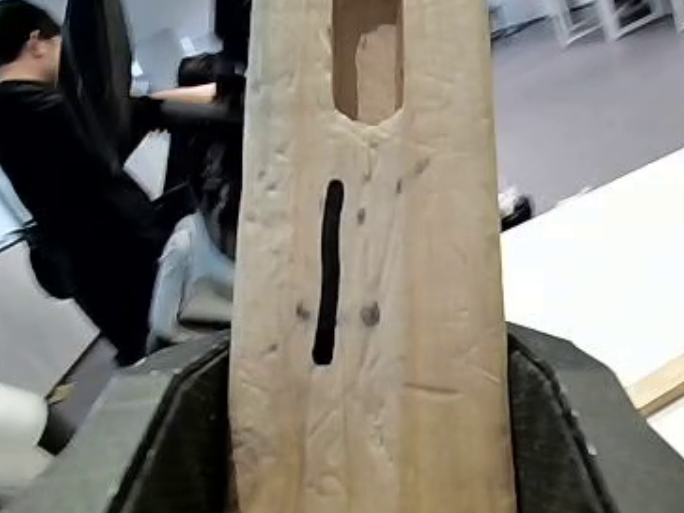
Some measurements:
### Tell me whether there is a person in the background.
Yes, on the left.

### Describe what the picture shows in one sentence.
A pale piece of wood with a slot cut in it and a black line marked on it is held between two dark gripper jaws, with a person in black in the background.

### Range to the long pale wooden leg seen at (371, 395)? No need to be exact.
3 inches

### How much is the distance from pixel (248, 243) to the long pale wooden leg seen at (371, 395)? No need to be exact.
1 inch

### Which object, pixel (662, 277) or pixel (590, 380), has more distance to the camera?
pixel (662, 277)

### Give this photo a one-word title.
Woodwork

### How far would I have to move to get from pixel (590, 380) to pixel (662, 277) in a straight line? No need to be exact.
22 inches

